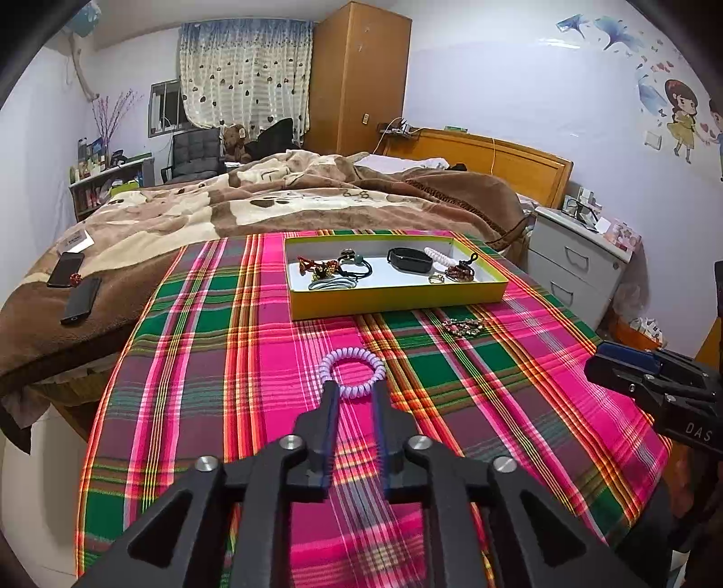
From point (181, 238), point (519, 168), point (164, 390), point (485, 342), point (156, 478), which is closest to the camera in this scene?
point (156, 478)

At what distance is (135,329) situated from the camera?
0.236 metres

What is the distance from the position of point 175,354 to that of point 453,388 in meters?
0.253

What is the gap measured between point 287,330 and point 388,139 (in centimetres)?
219.3

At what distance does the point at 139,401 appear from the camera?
6.56 inches

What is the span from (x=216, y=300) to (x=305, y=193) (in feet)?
2.813

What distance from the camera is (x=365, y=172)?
141.6 cm

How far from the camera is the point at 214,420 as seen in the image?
0.564 feet

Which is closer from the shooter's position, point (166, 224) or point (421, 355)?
point (421, 355)

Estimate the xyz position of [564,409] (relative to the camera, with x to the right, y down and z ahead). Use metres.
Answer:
(0.196, 0.089, 0.200)

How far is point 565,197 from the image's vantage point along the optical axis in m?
0.953

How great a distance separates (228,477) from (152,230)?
77.6 cm

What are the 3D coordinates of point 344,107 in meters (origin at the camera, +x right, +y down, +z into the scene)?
(-0.105, -1.540, 1.631)

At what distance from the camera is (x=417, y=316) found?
302 mm

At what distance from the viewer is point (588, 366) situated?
0.431 ft

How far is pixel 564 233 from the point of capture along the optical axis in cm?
74.2

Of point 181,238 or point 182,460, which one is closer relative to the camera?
point 182,460
